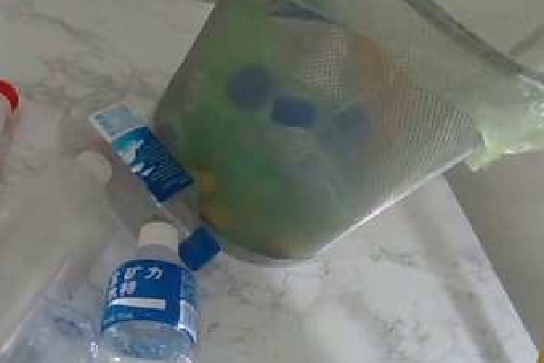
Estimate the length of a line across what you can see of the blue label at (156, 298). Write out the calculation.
True size ≈ 6.1 cm
Edge pixels: (108, 292), (196, 304)
Size in the image = √((196 - 108)² + (304 - 292)²) = 89 px
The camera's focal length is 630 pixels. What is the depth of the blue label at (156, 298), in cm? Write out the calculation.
Depth = focal length · true size / size in the image = 630 · 6.1 / 89 = 43.2 cm
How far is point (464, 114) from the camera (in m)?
0.385
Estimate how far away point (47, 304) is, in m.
0.394
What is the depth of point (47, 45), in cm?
57.5
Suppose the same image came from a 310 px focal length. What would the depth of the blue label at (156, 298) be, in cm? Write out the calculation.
Depth = focal length · true size / size in the image = 310 · 6.1 / 89 = 21.2 cm
